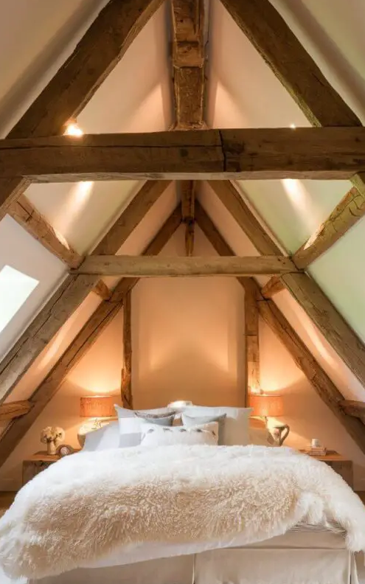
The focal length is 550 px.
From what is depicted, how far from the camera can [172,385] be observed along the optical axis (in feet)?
19.2

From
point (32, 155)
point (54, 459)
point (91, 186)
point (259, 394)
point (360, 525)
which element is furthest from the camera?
point (259, 394)

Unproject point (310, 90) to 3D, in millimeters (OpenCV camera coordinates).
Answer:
(599, -947, 2571)

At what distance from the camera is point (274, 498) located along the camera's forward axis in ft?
9.75

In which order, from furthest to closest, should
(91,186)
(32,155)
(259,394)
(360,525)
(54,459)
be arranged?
(259,394) → (54,459) → (91,186) → (360,525) → (32,155)

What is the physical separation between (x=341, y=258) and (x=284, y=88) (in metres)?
1.14

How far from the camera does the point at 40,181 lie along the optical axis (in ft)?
8.28

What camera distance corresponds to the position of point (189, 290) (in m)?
6.00

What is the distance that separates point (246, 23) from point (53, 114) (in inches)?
41.5

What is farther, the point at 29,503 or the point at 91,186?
the point at 91,186

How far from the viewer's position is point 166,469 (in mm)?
3272

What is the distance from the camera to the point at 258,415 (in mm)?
5478

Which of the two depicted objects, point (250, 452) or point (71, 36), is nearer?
point (71, 36)

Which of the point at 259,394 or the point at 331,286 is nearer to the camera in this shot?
the point at 331,286

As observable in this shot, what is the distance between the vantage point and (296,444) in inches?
222

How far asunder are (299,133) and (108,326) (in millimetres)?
3822

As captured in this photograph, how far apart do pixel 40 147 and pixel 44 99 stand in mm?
280

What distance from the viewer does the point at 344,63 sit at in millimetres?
2440

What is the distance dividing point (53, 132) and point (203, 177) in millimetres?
734

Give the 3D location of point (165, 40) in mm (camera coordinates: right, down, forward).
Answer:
(-104, -1544, 3360)

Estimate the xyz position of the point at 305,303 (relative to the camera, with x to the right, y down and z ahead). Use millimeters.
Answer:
(938, 87, 4170)

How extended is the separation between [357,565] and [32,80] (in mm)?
3269

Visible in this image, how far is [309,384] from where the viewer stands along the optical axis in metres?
5.73
